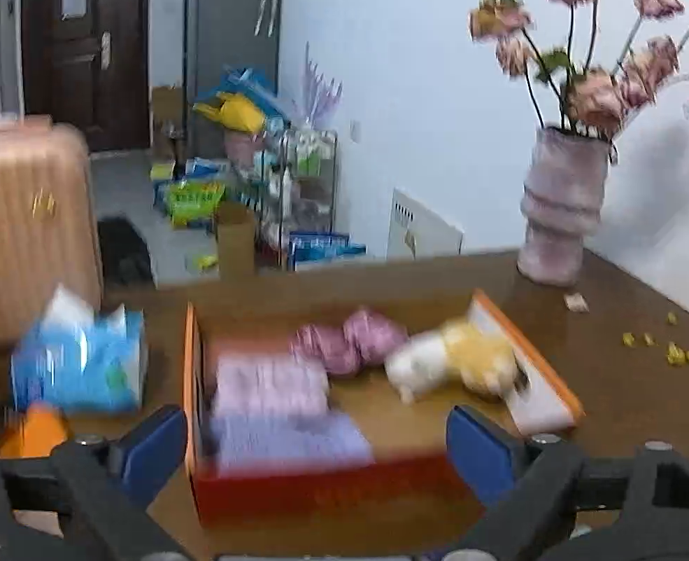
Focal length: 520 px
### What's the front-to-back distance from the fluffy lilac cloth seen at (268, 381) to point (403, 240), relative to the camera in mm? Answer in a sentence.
Taking the fluffy lilac cloth seen at (268, 381) as the reference, point (403, 240) is farther away by 1287 millimeters.

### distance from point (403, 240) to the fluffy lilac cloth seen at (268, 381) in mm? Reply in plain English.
Straight-line distance, point (403, 240) to the fluffy lilac cloth seen at (268, 381): 1332 millimeters.

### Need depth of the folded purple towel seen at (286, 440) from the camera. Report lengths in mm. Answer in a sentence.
Measured from the camera, the folded purple towel seen at (286, 440) is 418 millimeters away.

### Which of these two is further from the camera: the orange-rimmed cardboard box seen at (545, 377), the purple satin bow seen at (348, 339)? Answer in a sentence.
Of the orange-rimmed cardboard box seen at (545, 377) and the purple satin bow seen at (348, 339), the more remote from the camera is the purple satin bow.

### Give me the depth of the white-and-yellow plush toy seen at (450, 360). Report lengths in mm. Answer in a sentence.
Measured from the camera, the white-and-yellow plush toy seen at (450, 360) is 523 millimeters away.

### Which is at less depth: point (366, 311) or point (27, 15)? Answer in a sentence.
Of point (366, 311) and point (27, 15), the lower depth value goes to point (366, 311).

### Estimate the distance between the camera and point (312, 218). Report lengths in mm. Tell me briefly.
Along the camera's viewing axis, point (312, 218) is 2354 millimeters out.

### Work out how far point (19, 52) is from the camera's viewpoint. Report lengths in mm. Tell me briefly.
The range from the camera to point (19, 52) is 3599 millimeters.

